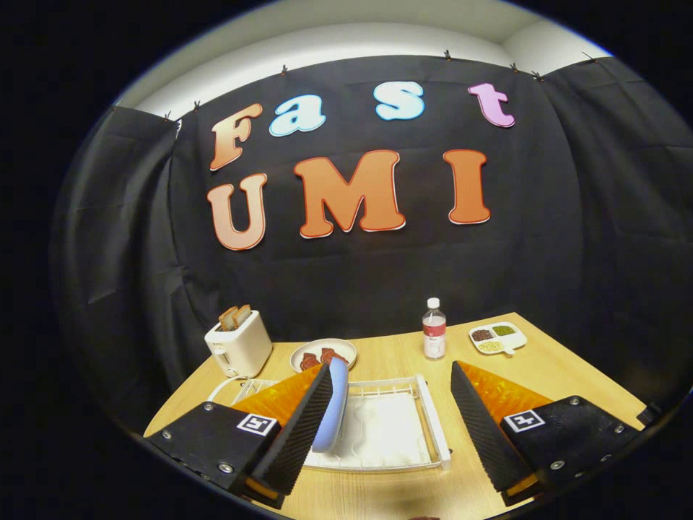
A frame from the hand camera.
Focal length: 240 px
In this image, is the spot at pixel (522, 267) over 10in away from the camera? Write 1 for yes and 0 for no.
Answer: 1
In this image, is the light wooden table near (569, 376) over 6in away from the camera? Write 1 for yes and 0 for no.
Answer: 1
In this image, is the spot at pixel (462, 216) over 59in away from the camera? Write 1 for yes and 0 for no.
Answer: 0
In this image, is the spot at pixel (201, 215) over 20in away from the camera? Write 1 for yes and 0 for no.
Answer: 1
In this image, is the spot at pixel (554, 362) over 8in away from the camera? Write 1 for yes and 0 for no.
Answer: 1
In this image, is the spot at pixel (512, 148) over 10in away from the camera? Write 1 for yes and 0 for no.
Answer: 1
